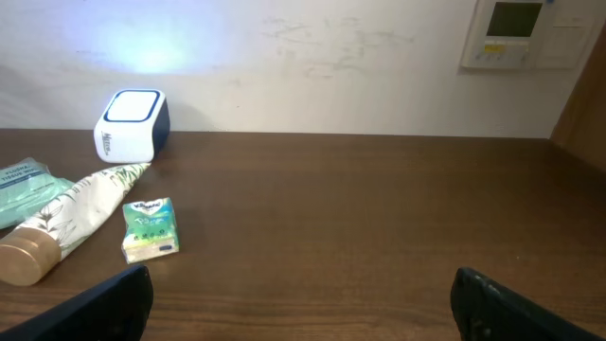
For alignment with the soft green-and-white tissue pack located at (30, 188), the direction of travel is left.
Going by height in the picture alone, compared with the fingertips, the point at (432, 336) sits lower.
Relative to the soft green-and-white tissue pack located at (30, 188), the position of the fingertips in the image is lower.
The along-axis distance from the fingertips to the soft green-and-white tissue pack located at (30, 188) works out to 25.0 centimeters.
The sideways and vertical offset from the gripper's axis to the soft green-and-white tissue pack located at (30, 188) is 32.7 centimeters to the left and 10.2 centimeters down.
